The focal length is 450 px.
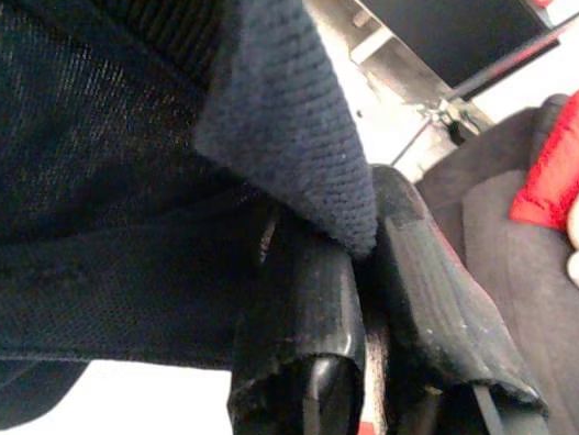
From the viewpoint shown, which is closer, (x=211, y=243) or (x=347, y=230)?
(x=347, y=230)

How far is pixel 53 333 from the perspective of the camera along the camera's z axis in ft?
0.266

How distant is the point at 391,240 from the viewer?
0.065 meters

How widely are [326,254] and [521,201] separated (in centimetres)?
108.7

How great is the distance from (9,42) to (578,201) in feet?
3.528

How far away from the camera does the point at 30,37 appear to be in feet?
0.241

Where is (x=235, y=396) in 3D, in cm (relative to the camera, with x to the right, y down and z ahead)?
(-0.7, 2.4, 5.9)

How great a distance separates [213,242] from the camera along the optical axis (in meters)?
0.095

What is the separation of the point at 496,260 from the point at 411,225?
1.053 metres

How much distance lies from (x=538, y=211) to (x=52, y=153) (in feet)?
3.524

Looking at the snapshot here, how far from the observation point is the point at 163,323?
0.287ft

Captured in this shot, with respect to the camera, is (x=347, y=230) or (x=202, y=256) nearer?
(x=347, y=230)

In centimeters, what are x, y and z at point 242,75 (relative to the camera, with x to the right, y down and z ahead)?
(-0.7, -1.9, 6.0)

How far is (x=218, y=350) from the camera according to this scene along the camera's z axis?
0.090 m

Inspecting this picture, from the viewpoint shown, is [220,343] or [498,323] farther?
[220,343]

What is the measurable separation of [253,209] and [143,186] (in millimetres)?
24

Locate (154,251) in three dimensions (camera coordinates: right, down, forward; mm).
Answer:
(-29, 7, 92)

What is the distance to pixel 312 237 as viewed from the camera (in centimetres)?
6.4

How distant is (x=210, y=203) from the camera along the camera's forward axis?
0.314ft

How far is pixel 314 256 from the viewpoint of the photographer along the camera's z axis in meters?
0.061
